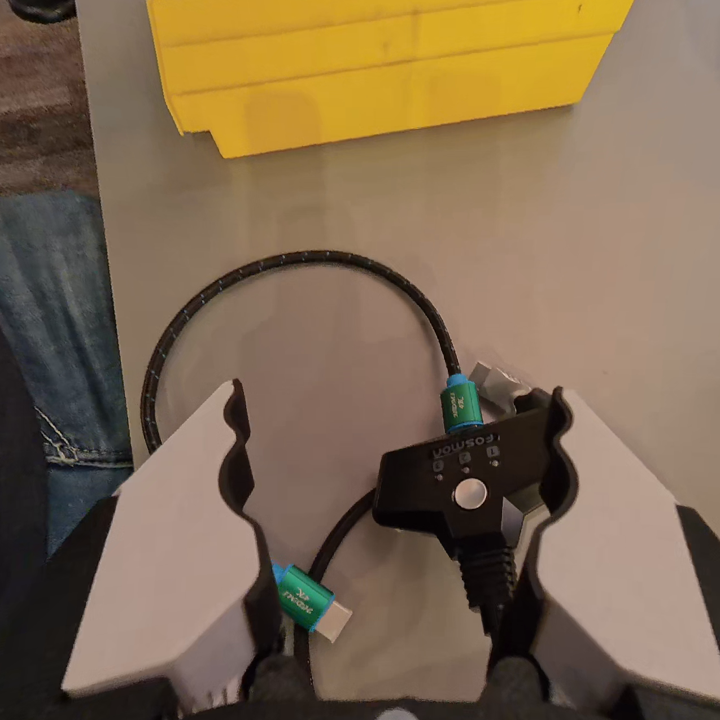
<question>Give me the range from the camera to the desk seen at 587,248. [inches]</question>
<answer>12.1 inches</answer>
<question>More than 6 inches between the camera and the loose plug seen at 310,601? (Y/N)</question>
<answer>Y</answer>
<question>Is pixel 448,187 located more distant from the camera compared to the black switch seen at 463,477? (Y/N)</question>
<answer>Y</answer>
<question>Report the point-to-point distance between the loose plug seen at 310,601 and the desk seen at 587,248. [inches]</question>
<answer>10.9 inches</answer>
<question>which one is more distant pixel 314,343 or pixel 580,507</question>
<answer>Pixel 314,343</answer>
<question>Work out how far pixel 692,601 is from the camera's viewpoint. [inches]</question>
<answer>2.4 inches</answer>
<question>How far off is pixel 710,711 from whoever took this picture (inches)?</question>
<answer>1.8 inches</answer>
